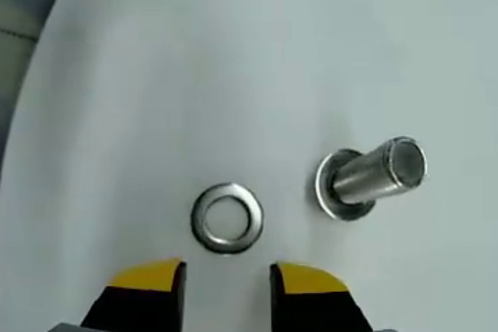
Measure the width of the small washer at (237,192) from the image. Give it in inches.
I'd put it at 1.4 inches.
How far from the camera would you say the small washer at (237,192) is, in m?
0.145 metres.
